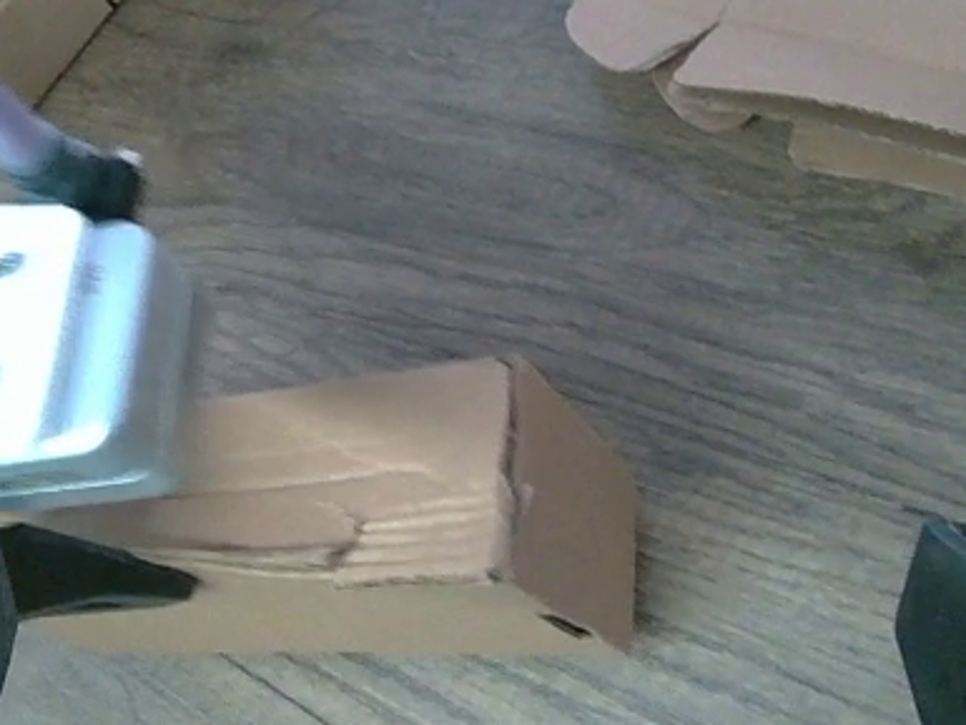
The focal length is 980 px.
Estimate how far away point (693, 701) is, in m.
0.264
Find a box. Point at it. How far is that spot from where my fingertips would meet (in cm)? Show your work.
Where the fingertips would meet: pixel (455, 584), depth: about 9.5 cm
Box: pixel (440, 508), depth: about 20.6 cm
Forward = object depth - fingertip depth = 20.6 - 9.5 = 11.1 cm
Right of the fingertips: about -0.1 cm
Down from the fingertips: about 2.4 cm
Straight-line distance = sqrt(forward^2 + right^2 + down^2) = sqrt(11.1^2 + (-0.1)^2 + 2.4^2) = 11.4 cm
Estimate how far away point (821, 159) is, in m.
0.326
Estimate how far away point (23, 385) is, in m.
0.148
